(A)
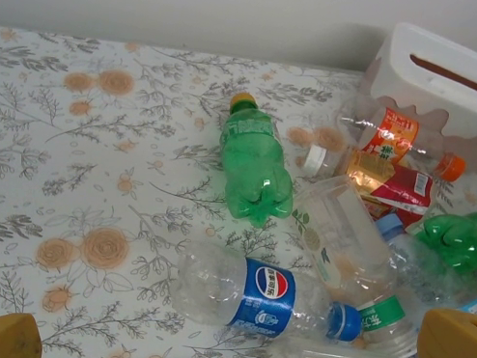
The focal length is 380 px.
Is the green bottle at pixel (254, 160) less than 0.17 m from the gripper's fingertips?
no
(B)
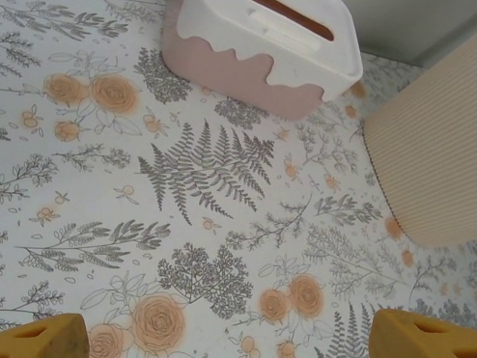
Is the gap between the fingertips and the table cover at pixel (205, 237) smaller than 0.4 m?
yes
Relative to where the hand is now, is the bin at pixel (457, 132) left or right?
right
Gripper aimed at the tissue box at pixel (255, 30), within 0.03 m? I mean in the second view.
no
